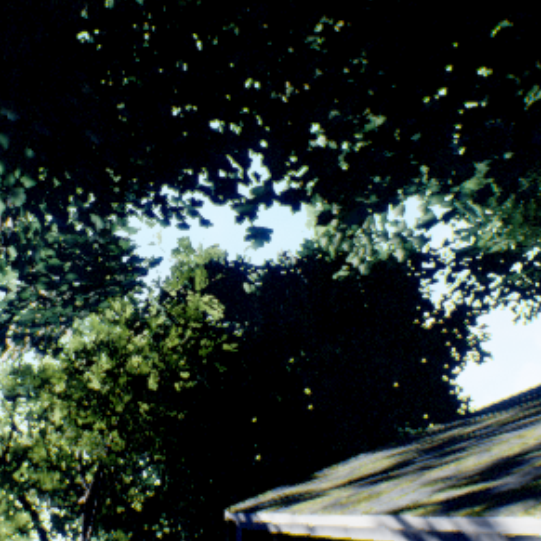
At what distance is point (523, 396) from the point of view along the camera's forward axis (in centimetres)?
819

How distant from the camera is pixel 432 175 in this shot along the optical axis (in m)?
6.32

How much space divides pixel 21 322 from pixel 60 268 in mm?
2095

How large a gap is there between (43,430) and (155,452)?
910 cm

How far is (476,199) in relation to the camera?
6687mm

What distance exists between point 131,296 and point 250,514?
22649 millimetres

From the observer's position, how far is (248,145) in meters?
5.74

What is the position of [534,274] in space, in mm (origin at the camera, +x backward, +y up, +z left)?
(-30355, -128, -11530)

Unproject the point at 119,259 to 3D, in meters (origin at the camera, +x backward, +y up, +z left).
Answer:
(-14.28, 0.29, 3.82)

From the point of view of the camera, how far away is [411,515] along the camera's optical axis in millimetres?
3658

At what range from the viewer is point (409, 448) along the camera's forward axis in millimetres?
6774

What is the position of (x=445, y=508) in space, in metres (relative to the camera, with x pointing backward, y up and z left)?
(-3.51, -1.29, -0.89)

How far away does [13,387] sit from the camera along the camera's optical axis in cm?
2239

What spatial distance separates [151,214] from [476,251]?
2691 cm

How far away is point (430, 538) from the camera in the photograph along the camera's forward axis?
3.72m

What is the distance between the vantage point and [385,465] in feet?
20.0
